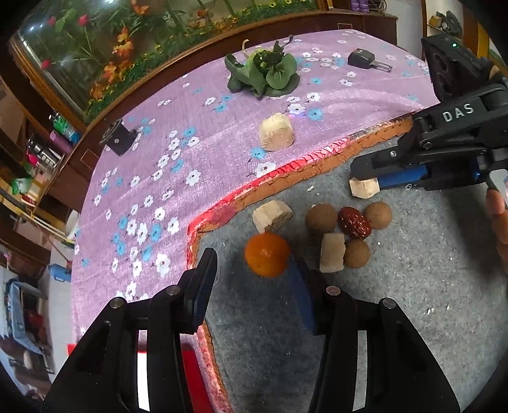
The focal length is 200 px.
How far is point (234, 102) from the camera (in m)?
0.29
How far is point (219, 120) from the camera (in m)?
0.28
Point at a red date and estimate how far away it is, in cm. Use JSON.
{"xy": [354, 222], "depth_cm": 13.3}
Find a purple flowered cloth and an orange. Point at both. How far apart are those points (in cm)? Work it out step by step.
Purple flowered cloth: at (190, 143), depth ≈ 26.9 cm
Orange: at (267, 254), depth ≈ 12.7 cm
Offset in the image plane ≈ 16.1 cm
Depth offset = 26.9 - 12.7 = 14.2 cm
Total distance = √(offset in the image plane² + depth offset²) = √(16.1² + 14.2²) = 21.5 cm
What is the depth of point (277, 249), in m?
0.13
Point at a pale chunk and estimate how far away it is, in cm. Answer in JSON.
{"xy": [276, 132], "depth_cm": 18.9}
